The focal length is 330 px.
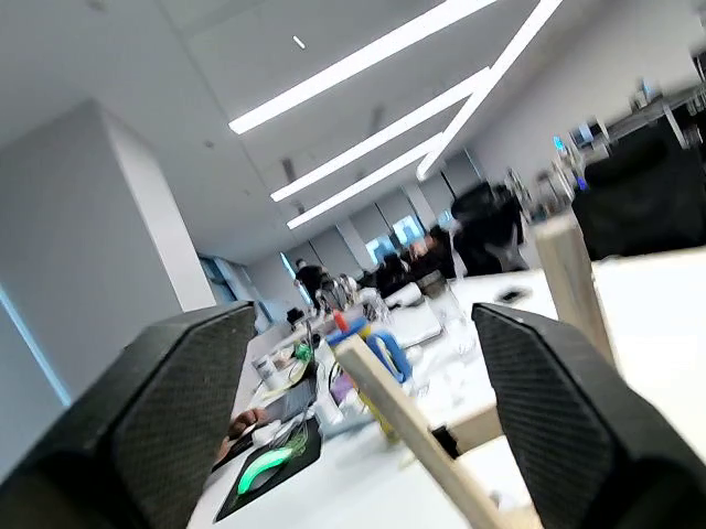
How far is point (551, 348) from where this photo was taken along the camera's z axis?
6.4 centimetres

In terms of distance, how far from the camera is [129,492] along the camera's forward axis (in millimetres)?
51

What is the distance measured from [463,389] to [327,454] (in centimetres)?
29.8

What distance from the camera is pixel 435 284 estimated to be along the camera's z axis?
74.0cm

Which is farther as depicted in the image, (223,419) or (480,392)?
(480,392)

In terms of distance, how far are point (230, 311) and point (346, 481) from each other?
0.541m

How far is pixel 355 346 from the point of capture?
257 mm

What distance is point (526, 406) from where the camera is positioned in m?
0.071

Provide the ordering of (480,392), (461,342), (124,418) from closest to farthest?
(124,418)
(480,392)
(461,342)

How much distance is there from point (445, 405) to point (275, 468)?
0.392m

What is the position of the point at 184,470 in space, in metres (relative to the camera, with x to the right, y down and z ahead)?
(-0.034, 0.035, 0.064)

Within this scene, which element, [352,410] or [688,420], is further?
[352,410]

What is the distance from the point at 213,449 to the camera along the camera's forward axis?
74 mm

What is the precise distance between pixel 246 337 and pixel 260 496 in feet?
2.278

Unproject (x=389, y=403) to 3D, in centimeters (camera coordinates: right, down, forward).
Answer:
(2.2, 8.5, 24.2)

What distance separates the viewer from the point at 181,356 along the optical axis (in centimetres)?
6.3

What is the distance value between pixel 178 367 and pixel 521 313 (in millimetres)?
74

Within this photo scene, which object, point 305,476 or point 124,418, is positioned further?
point 305,476

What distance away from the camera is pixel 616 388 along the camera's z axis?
0.055 m

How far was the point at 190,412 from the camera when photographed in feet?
0.215

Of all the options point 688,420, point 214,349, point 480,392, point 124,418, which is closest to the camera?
point 124,418

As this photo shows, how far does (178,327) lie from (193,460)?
0.027 meters

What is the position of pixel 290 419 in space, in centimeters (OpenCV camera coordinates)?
(-20.0, 38.2, 96.5)
